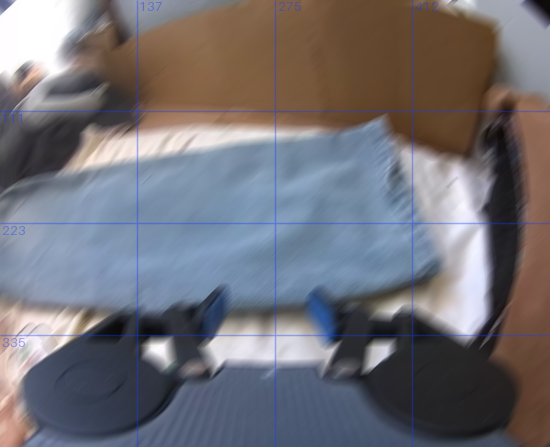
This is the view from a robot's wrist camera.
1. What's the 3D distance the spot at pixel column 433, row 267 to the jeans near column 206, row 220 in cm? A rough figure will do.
Approximately 23 cm.
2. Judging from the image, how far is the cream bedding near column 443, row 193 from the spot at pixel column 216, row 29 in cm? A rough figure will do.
Approximately 43 cm.
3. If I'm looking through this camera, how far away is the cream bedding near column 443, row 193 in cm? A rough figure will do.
Approximately 24 cm.
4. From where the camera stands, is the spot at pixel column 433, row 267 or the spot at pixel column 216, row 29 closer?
The spot at pixel column 433, row 267.
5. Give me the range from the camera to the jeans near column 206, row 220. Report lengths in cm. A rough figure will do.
Approximately 27 cm.
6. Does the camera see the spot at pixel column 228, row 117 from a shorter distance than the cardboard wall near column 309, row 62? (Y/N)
N.
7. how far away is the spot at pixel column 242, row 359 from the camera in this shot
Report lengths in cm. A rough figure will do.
Approximately 19 cm.
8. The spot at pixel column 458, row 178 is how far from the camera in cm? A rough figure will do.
Approximately 25 cm.
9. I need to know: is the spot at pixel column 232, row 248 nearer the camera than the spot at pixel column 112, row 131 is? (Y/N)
Y.
